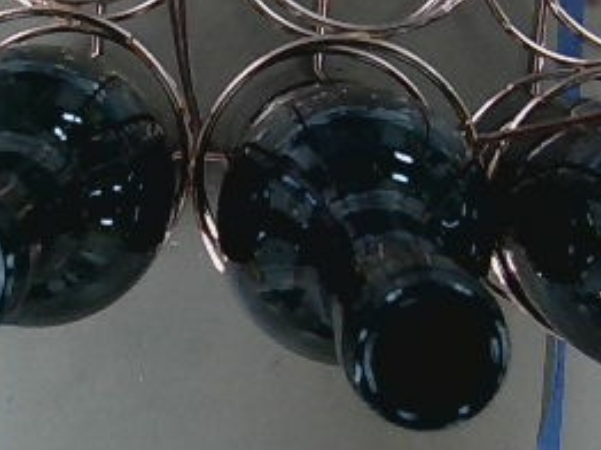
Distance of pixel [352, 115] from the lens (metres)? 0.267 m
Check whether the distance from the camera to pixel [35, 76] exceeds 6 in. Yes
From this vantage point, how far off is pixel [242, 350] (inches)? 16.9 in
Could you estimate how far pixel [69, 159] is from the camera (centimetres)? 22.7 cm
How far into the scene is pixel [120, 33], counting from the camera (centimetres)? 40.6 cm
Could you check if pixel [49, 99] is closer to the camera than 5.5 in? No
